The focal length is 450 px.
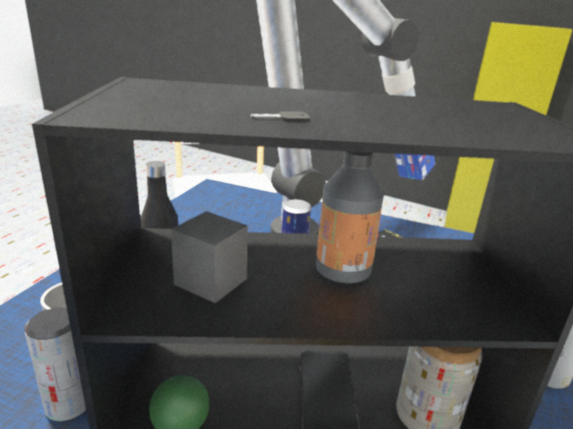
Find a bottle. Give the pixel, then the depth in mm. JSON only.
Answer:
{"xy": [350, 220], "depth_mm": 462}

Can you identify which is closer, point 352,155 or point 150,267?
point 352,155

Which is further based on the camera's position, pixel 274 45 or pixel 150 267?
pixel 274 45

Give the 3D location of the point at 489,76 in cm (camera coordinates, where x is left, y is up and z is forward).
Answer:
(-110.2, 75.3, 239.5)

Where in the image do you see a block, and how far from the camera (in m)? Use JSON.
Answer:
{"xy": [210, 255], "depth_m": 0.429}

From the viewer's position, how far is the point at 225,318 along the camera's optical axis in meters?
0.429

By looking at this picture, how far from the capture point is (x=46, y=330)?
0.493 m

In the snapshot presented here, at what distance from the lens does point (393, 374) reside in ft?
2.059

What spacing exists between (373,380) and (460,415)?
5.00 inches

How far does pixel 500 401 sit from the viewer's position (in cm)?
51.8

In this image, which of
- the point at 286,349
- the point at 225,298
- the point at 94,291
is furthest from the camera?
the point at 286,349

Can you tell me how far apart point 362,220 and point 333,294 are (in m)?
0.085

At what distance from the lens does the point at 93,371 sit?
432mm

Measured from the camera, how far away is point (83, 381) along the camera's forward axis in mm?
422

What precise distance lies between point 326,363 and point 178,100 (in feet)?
1.348

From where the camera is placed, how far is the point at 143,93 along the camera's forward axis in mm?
434

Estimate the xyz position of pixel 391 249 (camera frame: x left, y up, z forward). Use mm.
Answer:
(-135, -45, 568)

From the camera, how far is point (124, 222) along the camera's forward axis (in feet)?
1.668

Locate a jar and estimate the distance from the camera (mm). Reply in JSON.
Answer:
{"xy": [436, 386], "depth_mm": 494}

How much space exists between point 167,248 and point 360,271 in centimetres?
23.0

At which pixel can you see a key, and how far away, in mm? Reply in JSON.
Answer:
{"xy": [285, 117], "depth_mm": 371}
